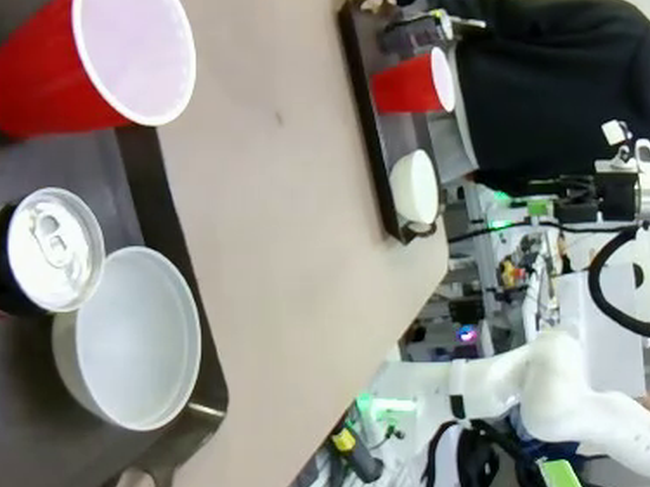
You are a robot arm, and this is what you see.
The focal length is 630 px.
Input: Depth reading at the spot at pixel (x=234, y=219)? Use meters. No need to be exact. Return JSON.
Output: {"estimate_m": 0.60}
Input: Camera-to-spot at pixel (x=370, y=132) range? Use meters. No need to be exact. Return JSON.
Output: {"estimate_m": 0.91}
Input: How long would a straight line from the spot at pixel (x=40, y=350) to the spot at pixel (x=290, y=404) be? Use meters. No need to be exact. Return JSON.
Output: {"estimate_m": 0.30}
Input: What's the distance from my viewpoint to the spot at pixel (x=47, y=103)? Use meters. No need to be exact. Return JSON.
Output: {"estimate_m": 0.31}
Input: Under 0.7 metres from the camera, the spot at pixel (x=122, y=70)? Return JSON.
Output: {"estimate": true}
